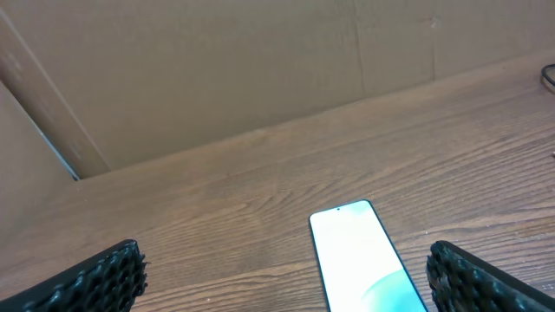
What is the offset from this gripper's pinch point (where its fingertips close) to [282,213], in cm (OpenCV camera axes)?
(0.6, 4.2, 28.0)

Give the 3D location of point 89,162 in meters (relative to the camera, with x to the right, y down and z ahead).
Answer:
(-0.474, 0.015, 0.703)

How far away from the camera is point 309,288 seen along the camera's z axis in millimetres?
272

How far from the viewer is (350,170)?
1.348 feet

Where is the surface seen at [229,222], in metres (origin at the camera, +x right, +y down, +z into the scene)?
(-0.068, 0.091, 0.390)

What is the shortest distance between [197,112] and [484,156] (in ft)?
1.750

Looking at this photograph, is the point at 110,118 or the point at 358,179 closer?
the point at 358,179

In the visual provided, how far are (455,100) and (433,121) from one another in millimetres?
80

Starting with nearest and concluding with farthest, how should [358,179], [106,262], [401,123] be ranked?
[106,262], [358,179], [401,123]

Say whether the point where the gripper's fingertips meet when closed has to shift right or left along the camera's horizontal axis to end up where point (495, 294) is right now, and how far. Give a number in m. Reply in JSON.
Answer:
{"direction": "right", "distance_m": 0.052}

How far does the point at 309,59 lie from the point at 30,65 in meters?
0.586

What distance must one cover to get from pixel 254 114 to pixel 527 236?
0.502m

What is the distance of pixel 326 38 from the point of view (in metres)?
0.557

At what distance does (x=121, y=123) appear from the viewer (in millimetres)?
649

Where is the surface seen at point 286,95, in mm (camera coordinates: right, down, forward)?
(18, -132, 614)

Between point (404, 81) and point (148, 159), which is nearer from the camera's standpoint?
point (404, 81)

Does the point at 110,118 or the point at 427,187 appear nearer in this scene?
the point at 427,187

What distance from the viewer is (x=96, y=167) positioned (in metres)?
0.711

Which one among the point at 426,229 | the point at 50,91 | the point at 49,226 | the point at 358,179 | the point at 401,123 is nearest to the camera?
the point at 426,229

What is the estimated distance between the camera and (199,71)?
0.589 metres

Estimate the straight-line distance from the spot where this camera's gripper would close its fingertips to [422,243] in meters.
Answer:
0.238

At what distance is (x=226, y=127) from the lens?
65.1 cm

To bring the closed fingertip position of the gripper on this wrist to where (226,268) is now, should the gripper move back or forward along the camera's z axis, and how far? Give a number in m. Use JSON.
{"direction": "forward", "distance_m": 0.227}

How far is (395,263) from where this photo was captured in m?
0.261

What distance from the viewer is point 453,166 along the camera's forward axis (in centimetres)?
35.5

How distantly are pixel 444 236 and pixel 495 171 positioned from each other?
4.80 inches

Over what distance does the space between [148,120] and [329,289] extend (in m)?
0.556
